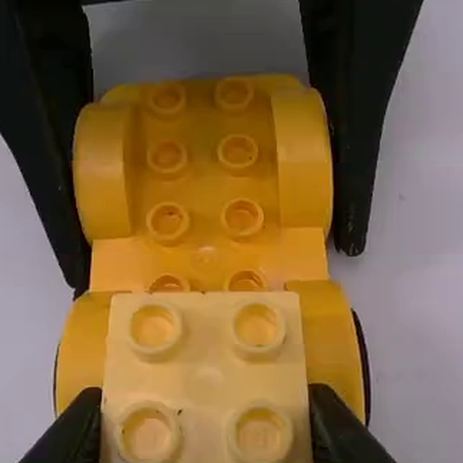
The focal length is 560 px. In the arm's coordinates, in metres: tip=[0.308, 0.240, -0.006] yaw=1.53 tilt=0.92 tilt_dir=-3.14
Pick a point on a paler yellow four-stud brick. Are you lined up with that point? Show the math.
Paler yellow four-stud brick: pixel (205, 414)
Going straight down, the gripper lands at: (213, 419)
Gap right in the picture ≈ 0.000 m
Gap up in the picture ≈ 0.000 m
Picture right, in the arm's axes = (cos(yaw), sin(yaw)) = (cos(1.53), sin(1.53)) = (0.041, 0.999)
Picture up, in the arm's axes = (-sin(yaw), cos(yaw)) = (-0.999, 0.041)
Move = gap right * picture right + gap up * picture up = 0.000 * (0.041, 0.999) + 0.000 * (-0.999, 0.041) = (0.000, 0.000) m
Goal = tip + move = (0.308, 0.240) + (0.000, 0.000) = (0.308, 0.240) m
Distance to move = sqrt(0.000^2 + 0.000^2) = 0.000 m
Lined up (within 0.02 m)? 0.000 < 0.02, so yes
